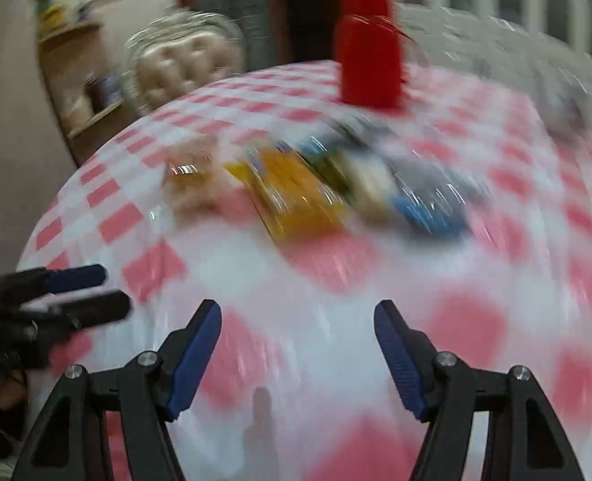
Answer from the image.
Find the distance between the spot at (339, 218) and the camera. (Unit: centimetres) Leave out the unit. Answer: 22.3
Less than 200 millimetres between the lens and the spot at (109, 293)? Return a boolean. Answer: true
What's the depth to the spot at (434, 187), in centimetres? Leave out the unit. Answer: 19.4
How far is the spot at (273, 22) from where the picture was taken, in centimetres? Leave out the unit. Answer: 150.5
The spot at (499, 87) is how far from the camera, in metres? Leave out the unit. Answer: 0.627
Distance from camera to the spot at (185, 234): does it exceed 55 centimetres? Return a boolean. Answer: false
